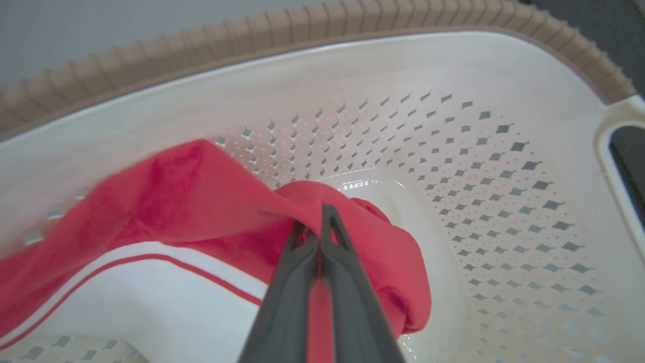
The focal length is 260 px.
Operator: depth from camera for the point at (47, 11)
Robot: The range from the camera to the point at (47, 11) is 313 millimeters.
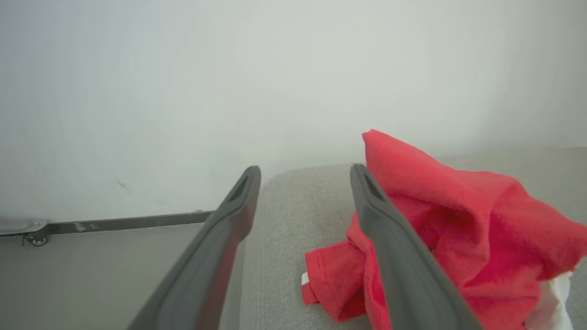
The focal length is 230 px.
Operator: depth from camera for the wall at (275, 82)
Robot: The range from the camera to the wall at (275, 82) is 596 millimeters.
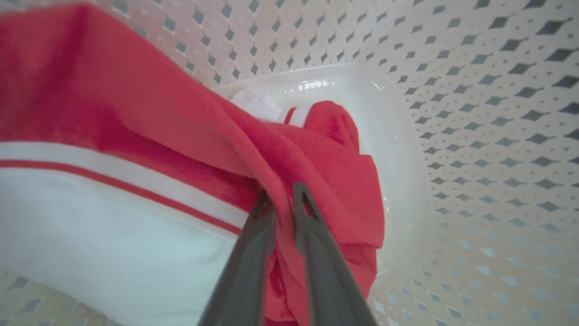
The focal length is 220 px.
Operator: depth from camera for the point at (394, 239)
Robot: The range from the camera to the point at (394, 239) is 203 millimeters.
